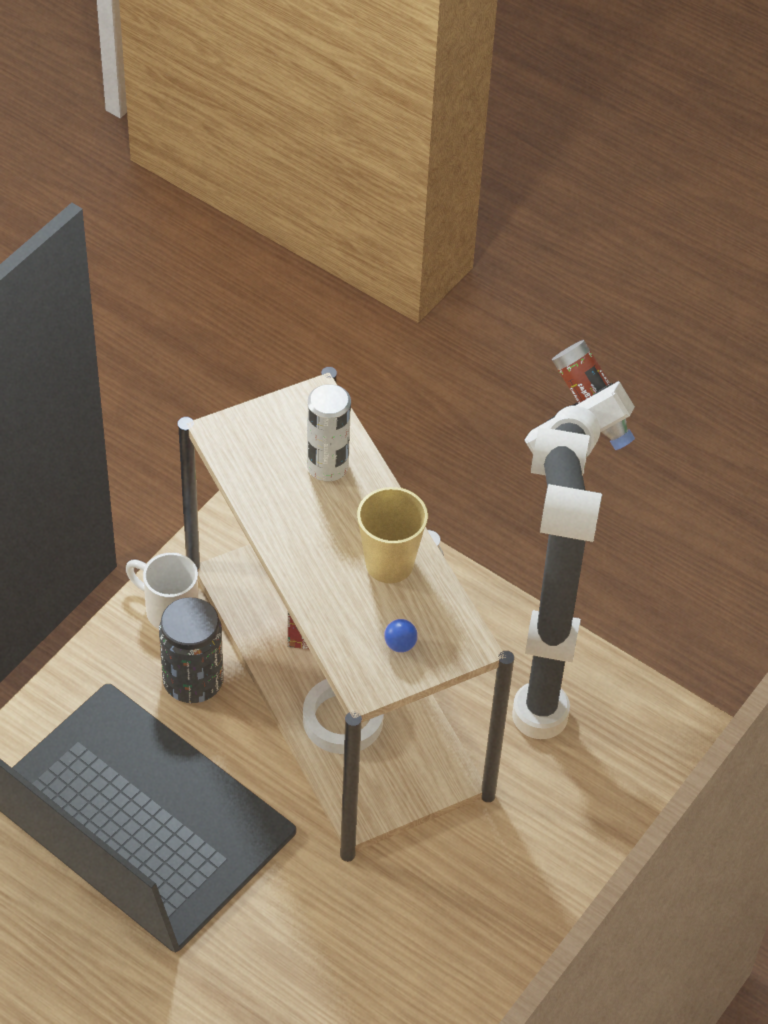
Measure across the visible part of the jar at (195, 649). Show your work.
Physical span ~ 8.2 cm
Edges: (160, 651), (222, 648)
Span in pixels = sqrt((222 - 160)**2 + (651 - 648)**2) = 62 px
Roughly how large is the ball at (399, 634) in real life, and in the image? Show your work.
Physical span ~ 3.9 cm
Edges: (389, 624), (412, 647)
Span in pixels = sqrt((412 - 389)**2 + (647 - 624)**2) = 33 px
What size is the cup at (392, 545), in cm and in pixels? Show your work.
Physical span ~ 11.7 cm
Edges: (392, 487), (392, 582)
Span in pixels = 582 - 487 = 95 px
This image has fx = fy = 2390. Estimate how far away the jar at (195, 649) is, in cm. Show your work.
Depth = focal length * physical span / span in pixels = 2390 * 8.2 / 62 = 316.1 cm
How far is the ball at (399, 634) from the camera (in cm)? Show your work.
Depth = focal length * physical span / span in pixels = 2390 * 3.9 / 33 = 282.5 cm
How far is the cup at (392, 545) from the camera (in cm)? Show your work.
Depth = focal length * physical span / span in pixels = 2390 * 11.7 / 95 = 294.3 cm
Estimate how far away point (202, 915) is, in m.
2.976
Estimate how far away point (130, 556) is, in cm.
408.6
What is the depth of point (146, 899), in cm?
283.4
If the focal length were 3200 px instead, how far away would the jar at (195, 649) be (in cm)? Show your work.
Depth = focal length * physical span / span in pixels = 3200 * 8.2 / 62 = 423.2 cm
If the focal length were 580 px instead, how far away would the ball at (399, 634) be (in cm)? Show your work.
Depth = focal length * physical span / span in pixels = 580 * 3.9 / 33 = 68.5 cm
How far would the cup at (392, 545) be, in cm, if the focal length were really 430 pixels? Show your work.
Depth = focal length * physical span / span in pixels = 430 * 11.7 / 95 = 53.0 cm
